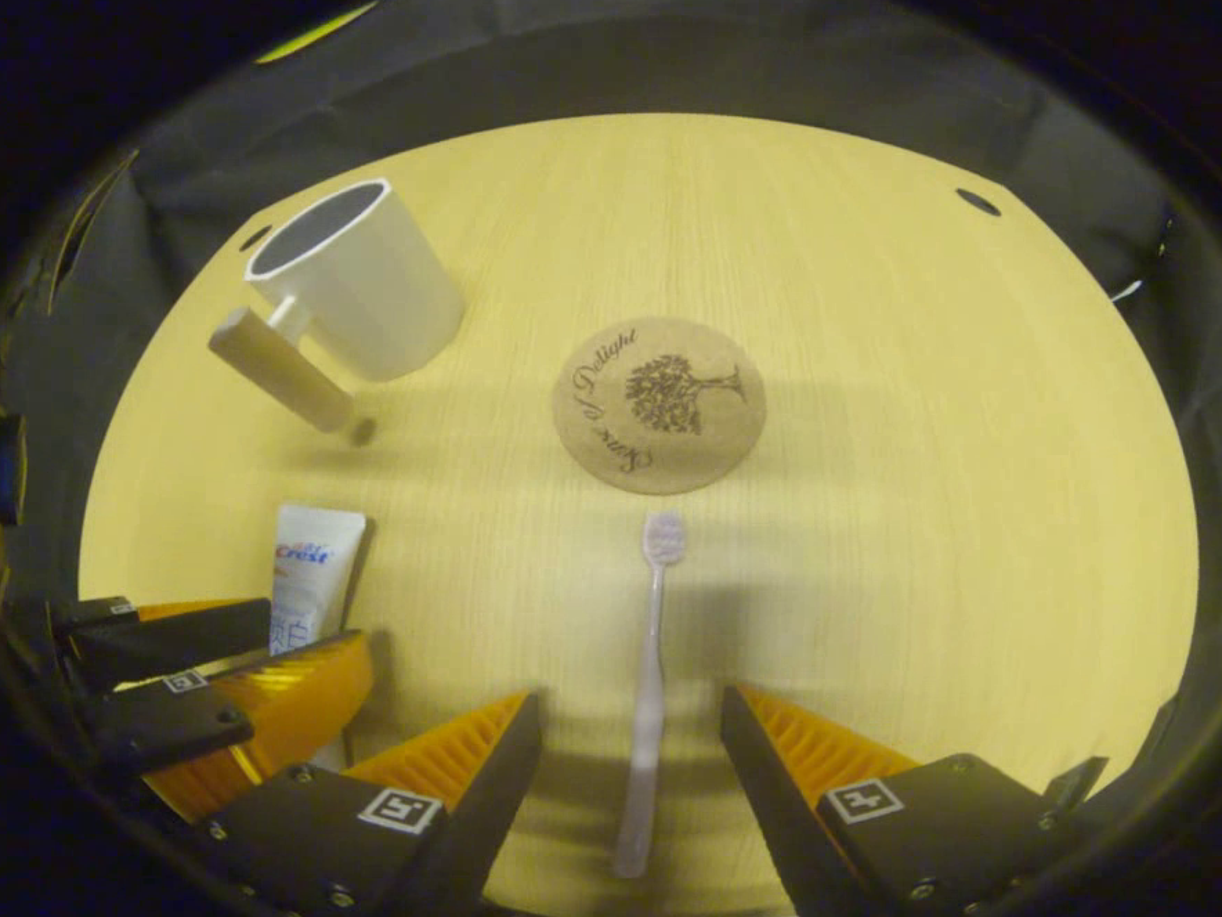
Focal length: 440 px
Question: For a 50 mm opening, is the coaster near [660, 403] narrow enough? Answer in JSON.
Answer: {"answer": false}

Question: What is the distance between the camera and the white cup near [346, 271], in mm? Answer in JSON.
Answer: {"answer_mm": 119}

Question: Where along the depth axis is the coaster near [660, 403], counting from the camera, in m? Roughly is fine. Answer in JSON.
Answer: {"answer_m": 0.17}

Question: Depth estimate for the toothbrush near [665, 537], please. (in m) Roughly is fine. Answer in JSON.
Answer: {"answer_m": 0.16}

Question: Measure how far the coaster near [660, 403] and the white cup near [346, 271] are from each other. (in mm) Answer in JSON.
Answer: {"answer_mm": 141}

